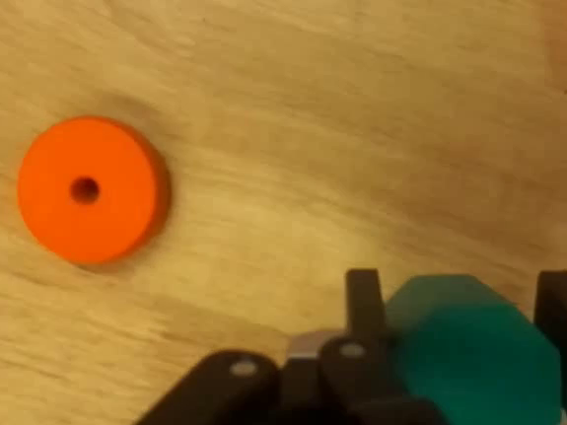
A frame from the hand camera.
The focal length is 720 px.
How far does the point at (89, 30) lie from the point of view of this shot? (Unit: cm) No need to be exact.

About 19 cm

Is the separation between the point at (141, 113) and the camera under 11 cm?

No

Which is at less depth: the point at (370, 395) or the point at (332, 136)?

The point at (370, 395)

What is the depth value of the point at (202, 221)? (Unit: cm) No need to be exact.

About 19 cm

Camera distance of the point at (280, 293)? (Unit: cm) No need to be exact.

About 19 cm

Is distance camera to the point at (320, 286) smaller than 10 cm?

No

